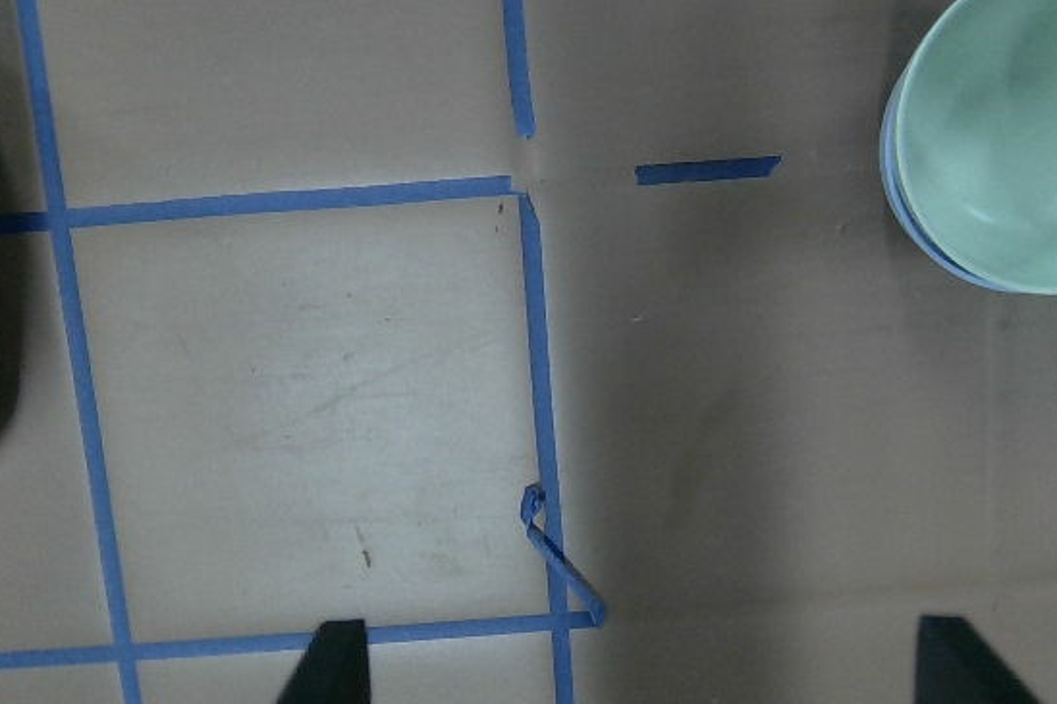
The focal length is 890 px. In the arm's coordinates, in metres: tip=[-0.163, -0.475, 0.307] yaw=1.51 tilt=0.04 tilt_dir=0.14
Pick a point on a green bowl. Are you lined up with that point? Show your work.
Green bowl: at (1042, 99)
Spot straight below the gripper: (597, 331)
Offset right in the picture ≈ 0.217 m
Offset up in the picture ≈ 0.115 m
Picture right, in the arm's axes = (cos(yaw), sin(yaw)) = (cos(1.51), sin(1.51)) = (0.061, 0.998)
Picture up, in the arm's axes = (-sin(yaw), cos(yaw)) = (-0.998, 0.061)
Move = offset right × picture right + offset up × picture up = 0.217 × (0.061, 0.998) + 0.115 × (-0.998, 0.061) = (-0.102, 0.224) m
New position = tip + move = (-0.163, -0.475) + (-0.102, 0.224) = (-0.265, -0.251) m
Distance to move = √((-0.102)² + 0.224²) = 0.246 m
Lined up (within 0.02 m)? 0.246 ≥ 0.02, so no
